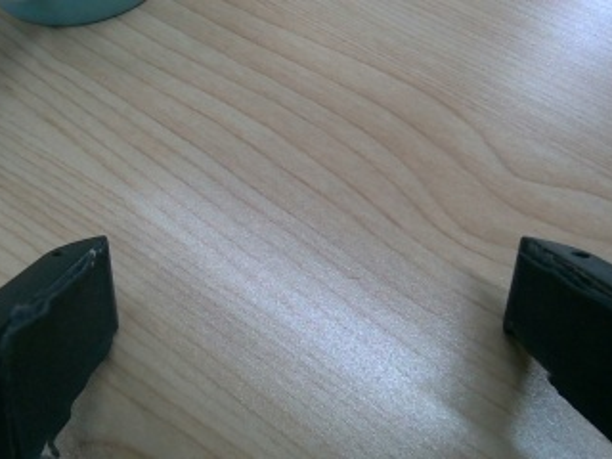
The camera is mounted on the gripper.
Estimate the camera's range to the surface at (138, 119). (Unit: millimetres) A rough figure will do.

123

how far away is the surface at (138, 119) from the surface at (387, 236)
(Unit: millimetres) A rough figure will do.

81

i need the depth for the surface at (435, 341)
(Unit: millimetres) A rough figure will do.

99

